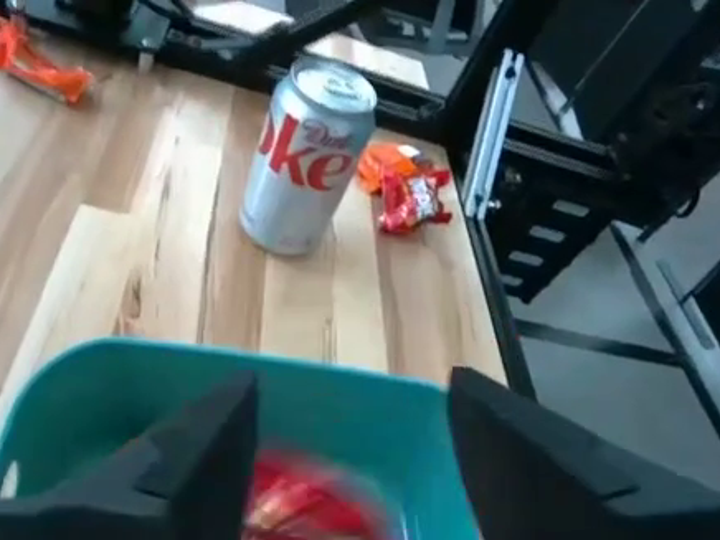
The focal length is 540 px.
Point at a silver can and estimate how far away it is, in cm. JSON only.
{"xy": [306, 161], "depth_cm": 32.5}
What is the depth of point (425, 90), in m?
0.587
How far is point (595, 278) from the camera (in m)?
2.131
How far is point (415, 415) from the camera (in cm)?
26.7
